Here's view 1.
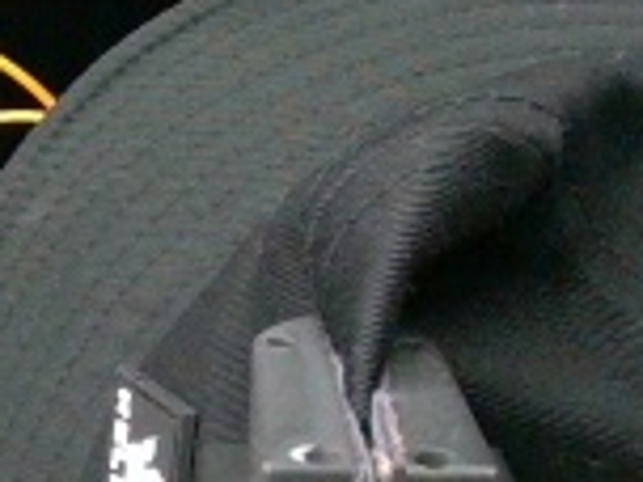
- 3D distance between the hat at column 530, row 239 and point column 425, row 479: 5 cm
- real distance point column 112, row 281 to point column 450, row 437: 8 cm
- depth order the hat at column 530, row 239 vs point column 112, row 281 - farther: point column 112, row 281
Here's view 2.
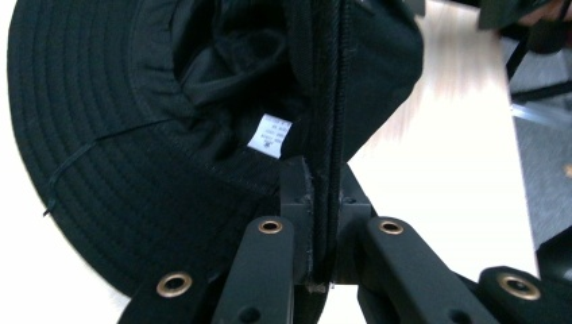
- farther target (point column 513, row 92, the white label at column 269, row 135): point column 513, row 92
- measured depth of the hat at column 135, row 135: 18 cm
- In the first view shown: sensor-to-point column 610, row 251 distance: 12 cm
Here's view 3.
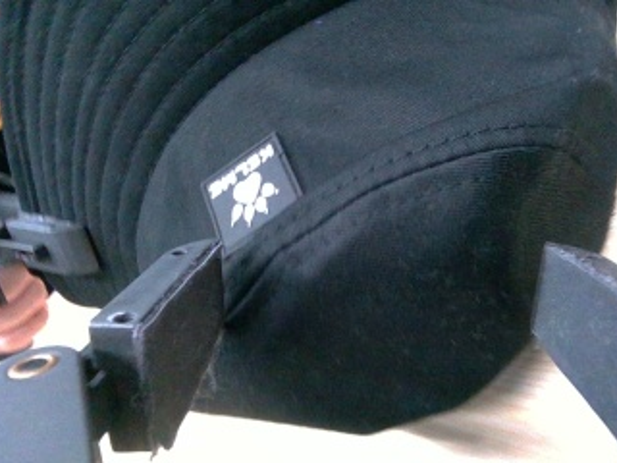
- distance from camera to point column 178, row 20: 15 cm
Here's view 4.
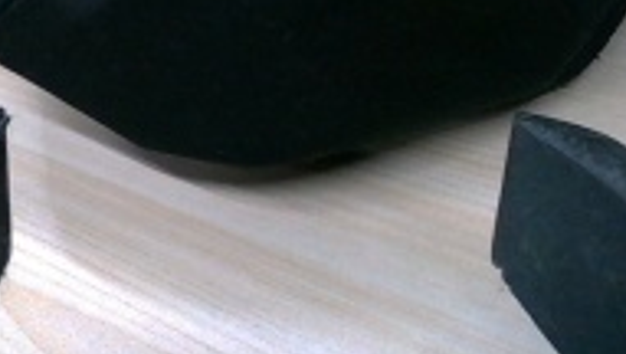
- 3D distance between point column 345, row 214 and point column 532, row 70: 5 cm
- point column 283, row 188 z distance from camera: 18 cm
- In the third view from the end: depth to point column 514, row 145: 20 cm
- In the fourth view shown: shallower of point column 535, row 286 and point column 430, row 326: point column 535, row 286
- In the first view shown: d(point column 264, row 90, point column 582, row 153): 6 cm
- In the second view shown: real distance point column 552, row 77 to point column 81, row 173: 167 cm
